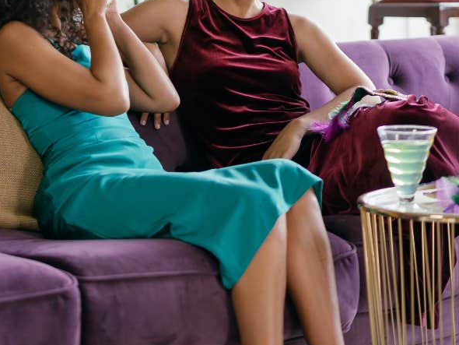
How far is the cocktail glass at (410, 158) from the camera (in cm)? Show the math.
Endpoints: (406, 125), (406, 201)
Real size ≈ 12.1 cm
Size in pixels = 201 − 125 = 76 px
Focal length ≈ 1060 px
Depth = focal length × real size / size in pixels = 1060 × 12.1 / 76 = 168.8 cm
